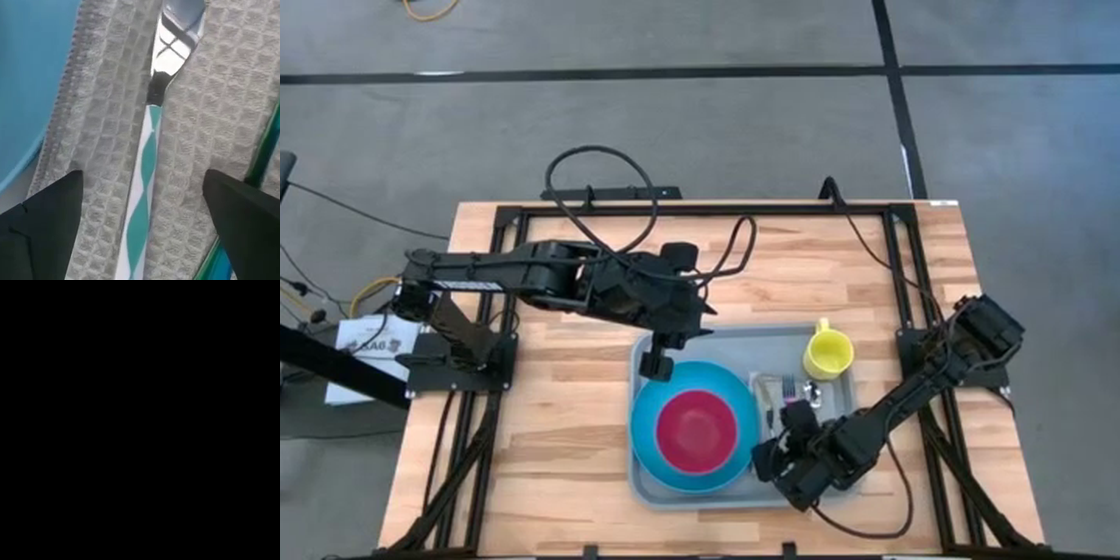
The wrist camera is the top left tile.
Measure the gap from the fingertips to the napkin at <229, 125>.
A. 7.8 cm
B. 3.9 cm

B. 3.9 cm

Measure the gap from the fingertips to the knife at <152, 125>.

2.3 cm

